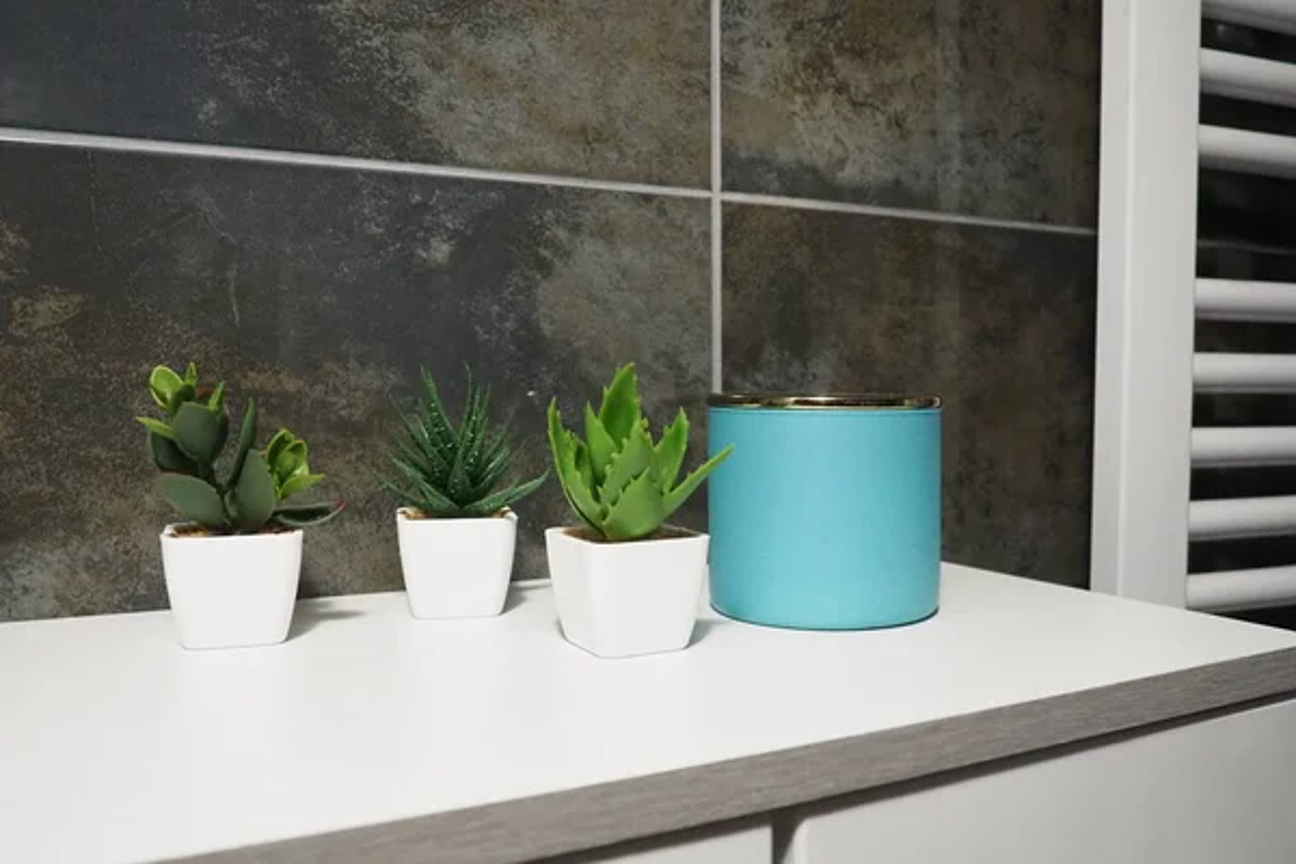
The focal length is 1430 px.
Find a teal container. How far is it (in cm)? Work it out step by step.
Location: (826, 510)
Edges: (808, 396), (843, 629)
Size in the image = √((843 - 808)² + (629 - 396)²) = 236 px
Actual size ≈ 10.2 cm
Depth = focal length × actual size / size in the image = 1430 × 10.2 / 236 = 61.8 cm
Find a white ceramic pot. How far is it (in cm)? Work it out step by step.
Location: (627, 590)
Edges: (554, 586), (700, 597)
Size in the image = √((700 - 554)² + (597 - 586)²) = 146 px
Actual size ≈ 6.0 cm
Depth = focal length × actual size / size in the image = 1430 × 6.0 / 146 = 58.8 cm
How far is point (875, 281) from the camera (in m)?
0.827
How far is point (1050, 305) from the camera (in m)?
0.896
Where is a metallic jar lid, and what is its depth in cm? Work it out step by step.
Location: (826, 400)
Edges: (707, 400), (938, 402)
Size in the image = √((938 - 707)² + (402 - 400)²) = 231 px
Actual size ≈ 10.1 cm
Depth = focal length × actual size / size in the image = 1430 × 10.1 / 231 = 62.5 cm
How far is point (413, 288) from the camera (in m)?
0.705
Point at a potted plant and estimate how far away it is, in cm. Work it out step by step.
Location: (625, 528)
Edges: (618, 370), (631, 655)
Size in the image = √((631 - 618)² + (655 - 370)²) = 285 px
Actual size ≈ 11.6 cm
Depth = focal length × actual size / size in the image = 1430 × 11.6 / 285 = 58.2 cm
